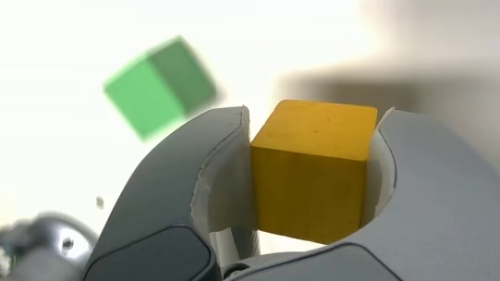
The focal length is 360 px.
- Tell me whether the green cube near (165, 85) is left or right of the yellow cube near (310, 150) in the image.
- Left.
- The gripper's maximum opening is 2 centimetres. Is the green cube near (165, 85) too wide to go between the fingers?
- Yes.
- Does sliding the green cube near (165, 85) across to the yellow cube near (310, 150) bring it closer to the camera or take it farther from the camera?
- Closer.
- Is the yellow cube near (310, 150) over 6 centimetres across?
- No.
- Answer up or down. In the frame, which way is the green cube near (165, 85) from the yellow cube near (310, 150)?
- Up.
